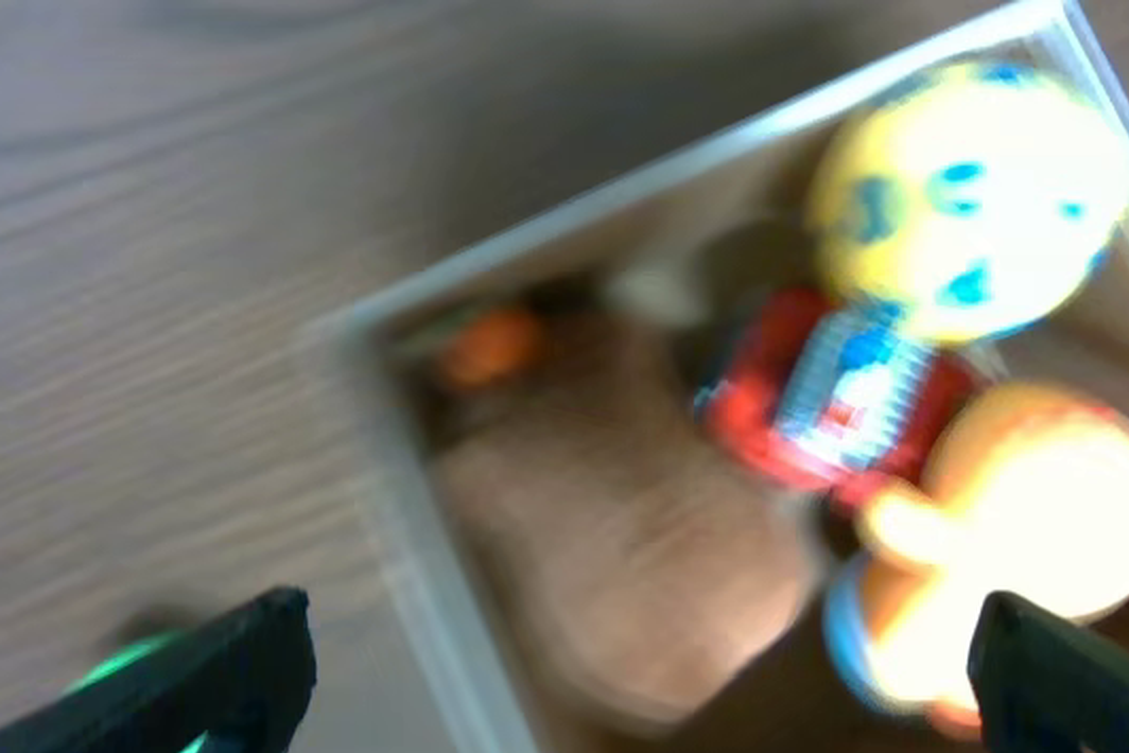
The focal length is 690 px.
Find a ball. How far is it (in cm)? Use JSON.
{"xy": [968, 200], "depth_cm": 15.0}
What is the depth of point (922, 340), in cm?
17.5
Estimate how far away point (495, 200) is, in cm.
25.6
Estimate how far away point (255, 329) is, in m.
0.26
